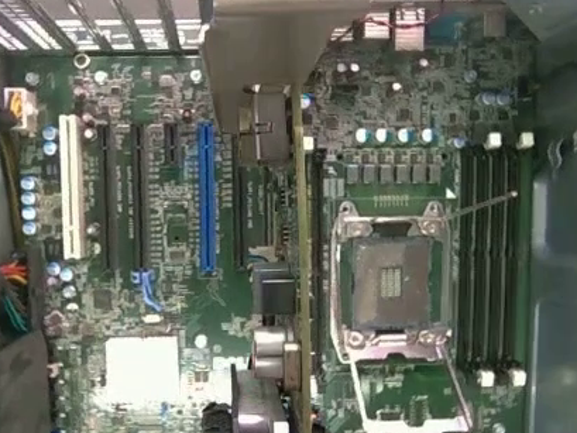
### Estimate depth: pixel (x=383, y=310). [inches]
14

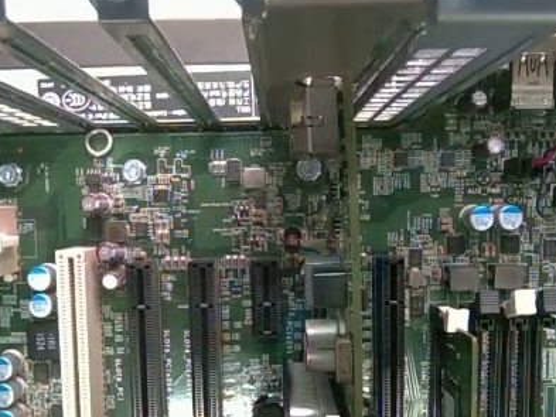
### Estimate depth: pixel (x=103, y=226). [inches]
7

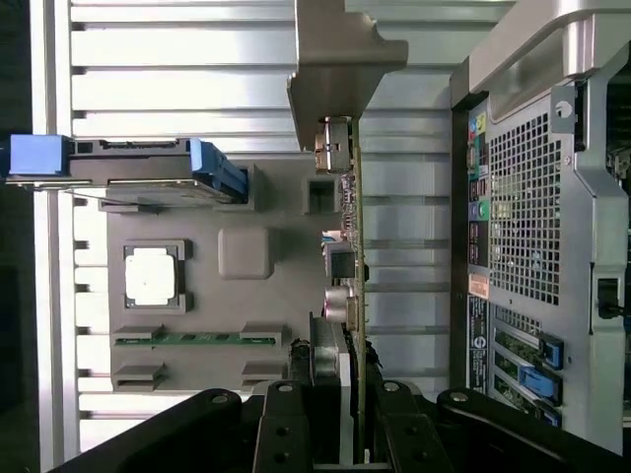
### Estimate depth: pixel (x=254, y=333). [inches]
13

